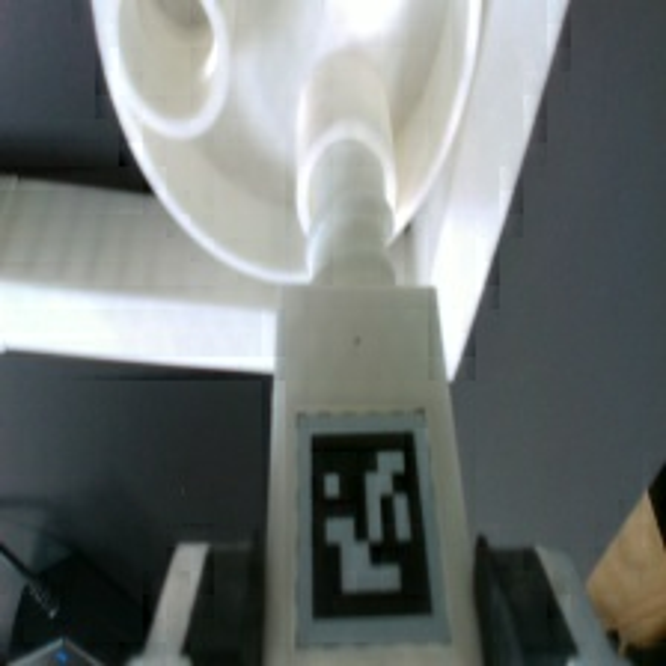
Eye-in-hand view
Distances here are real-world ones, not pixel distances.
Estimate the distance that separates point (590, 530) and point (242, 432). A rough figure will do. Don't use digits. Twenty-four centimetres
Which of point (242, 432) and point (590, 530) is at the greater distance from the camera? Point (590, 530)
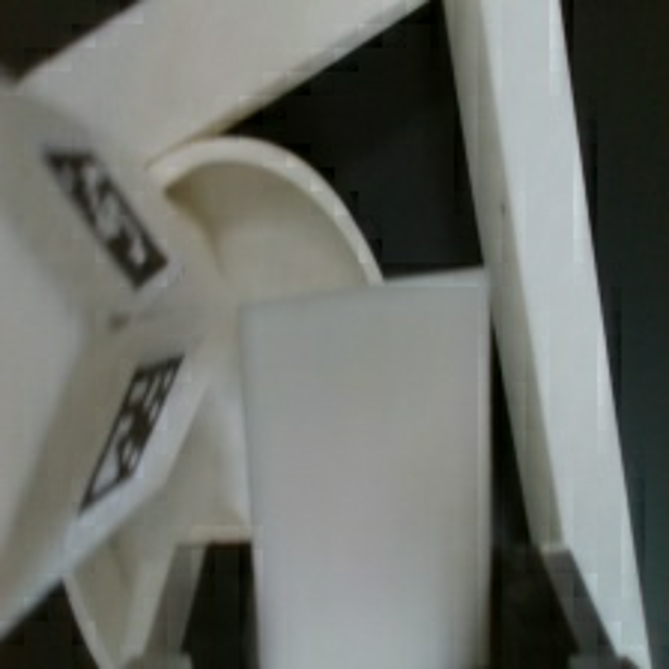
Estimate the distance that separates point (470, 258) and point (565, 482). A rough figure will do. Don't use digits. Five centimetres
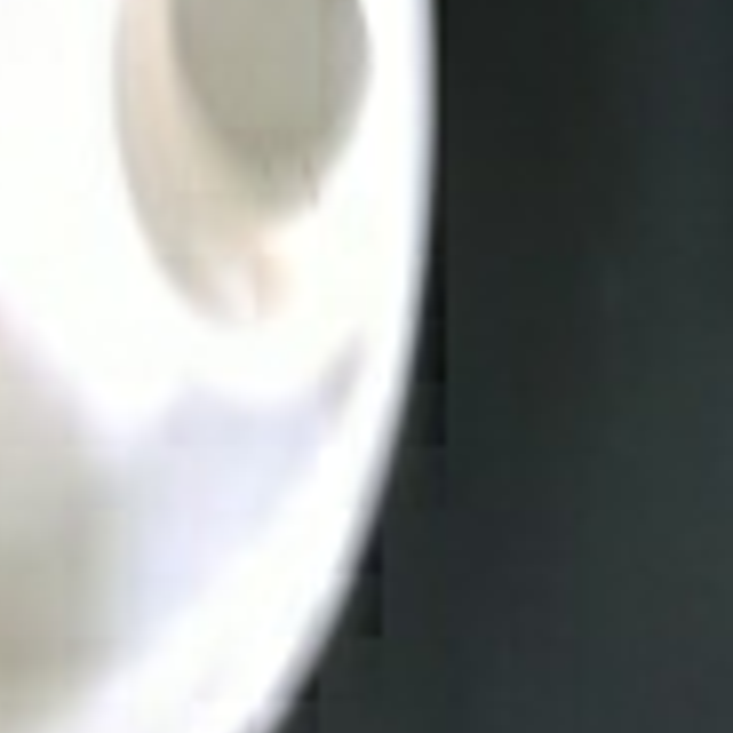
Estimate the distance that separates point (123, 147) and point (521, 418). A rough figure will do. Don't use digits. Six centimetres
